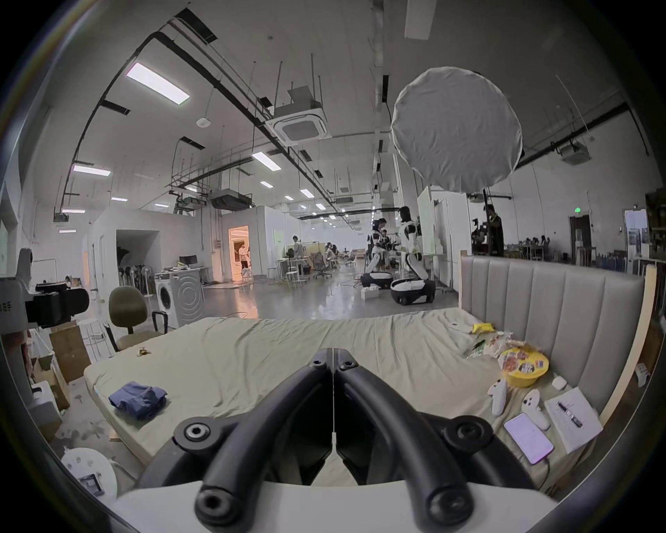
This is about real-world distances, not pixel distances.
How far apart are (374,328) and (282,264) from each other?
6.363 meters

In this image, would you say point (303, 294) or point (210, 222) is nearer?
point (303, 294)

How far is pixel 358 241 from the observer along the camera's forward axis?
758.5cm

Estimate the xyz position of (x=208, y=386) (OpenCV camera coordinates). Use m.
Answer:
(-0.451, 0.433, 0.534)

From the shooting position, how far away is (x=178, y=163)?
5.523m

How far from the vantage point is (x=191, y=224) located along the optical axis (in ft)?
21.876

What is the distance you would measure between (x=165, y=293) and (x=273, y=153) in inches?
171.07

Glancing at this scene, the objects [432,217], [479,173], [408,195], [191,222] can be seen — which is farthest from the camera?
[191,222]

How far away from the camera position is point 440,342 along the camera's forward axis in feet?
2.478

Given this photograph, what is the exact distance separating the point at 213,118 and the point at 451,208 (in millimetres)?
6590

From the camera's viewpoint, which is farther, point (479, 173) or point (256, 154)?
point (256, 154)

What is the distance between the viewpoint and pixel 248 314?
3309 mm

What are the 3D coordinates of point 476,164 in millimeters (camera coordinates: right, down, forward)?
(878, -628, 890)

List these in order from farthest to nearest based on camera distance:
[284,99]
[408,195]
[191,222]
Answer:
1. [191,222]
2. [408,195]
3. [284,99]

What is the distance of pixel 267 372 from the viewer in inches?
25.82

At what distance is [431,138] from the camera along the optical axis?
3.120 feet

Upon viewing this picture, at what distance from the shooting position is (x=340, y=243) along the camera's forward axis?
7.628 metres

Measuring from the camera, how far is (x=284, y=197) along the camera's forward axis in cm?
794.4

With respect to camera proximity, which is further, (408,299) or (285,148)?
(285,148)

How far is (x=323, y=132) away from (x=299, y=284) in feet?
14.402

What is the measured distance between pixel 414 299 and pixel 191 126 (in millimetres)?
7543

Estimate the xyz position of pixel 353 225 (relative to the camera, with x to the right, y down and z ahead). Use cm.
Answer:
(79.4, -161.0, 752.1)

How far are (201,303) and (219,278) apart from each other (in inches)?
205.30
